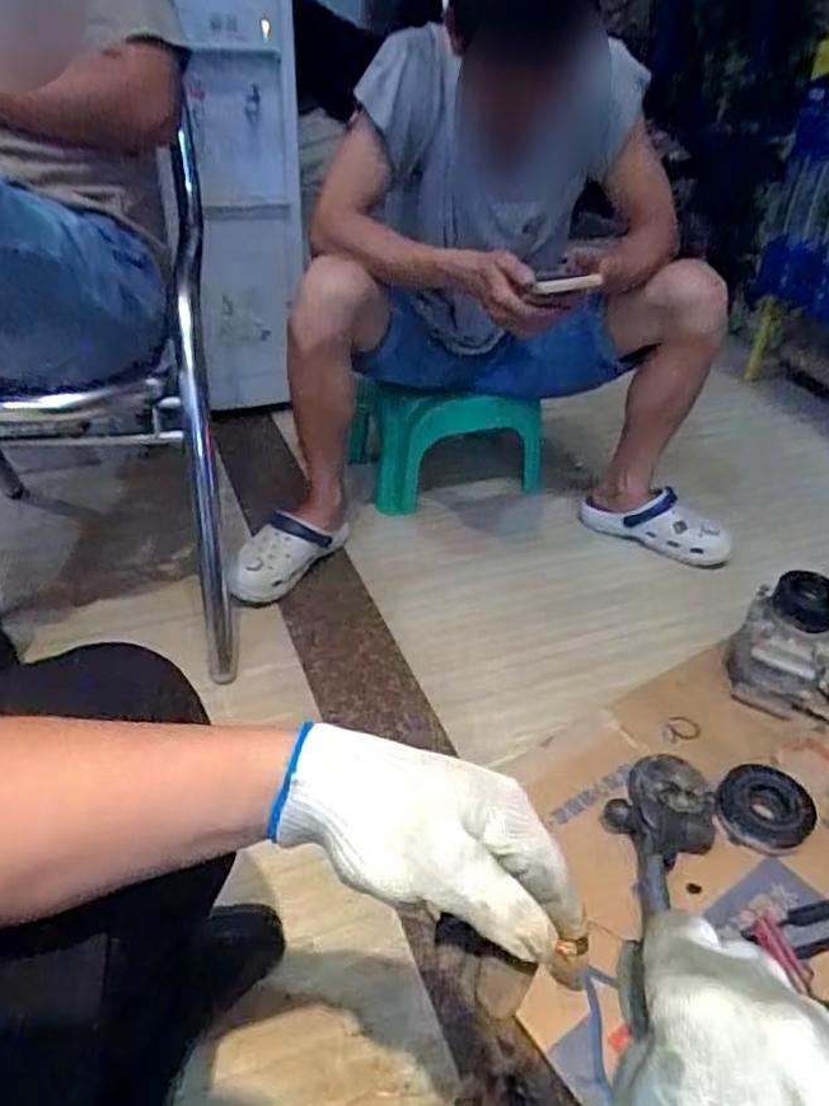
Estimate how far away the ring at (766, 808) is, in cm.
88.6
